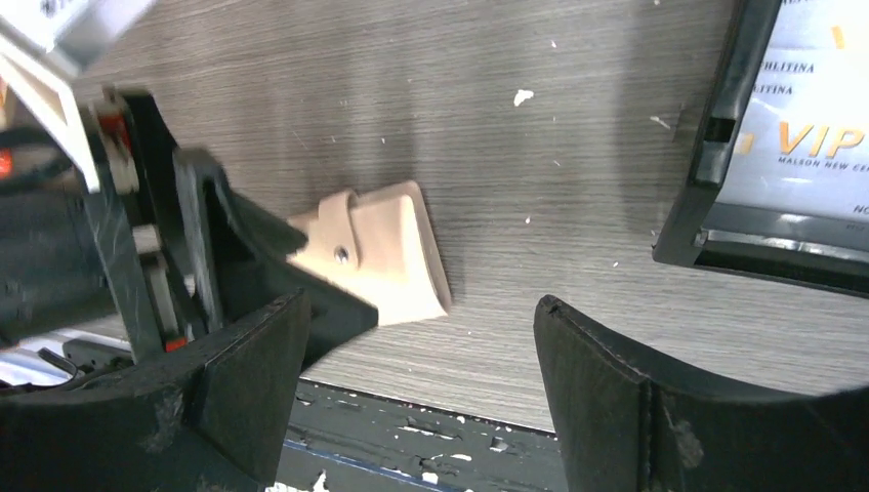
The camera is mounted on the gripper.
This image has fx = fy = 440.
<question>How far are you from the glossy grey credit card seen at (819, 25)? Measure from the fingertips. Report lengths in centimeters.</question>
<answer>Approx. 17.4 centimetres</answer>
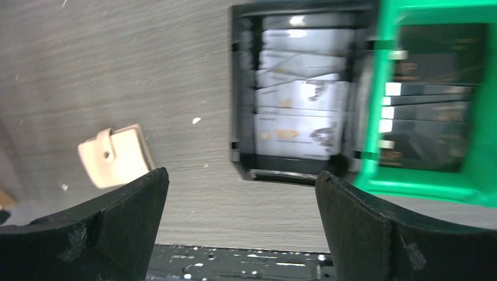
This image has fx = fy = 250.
<question>How far are you from the card holder seen at (114, 153)? Measure from the fingertips. Report lengths in centimeters.</question>
<answer>Approx. 27.3 centimetres</answer>
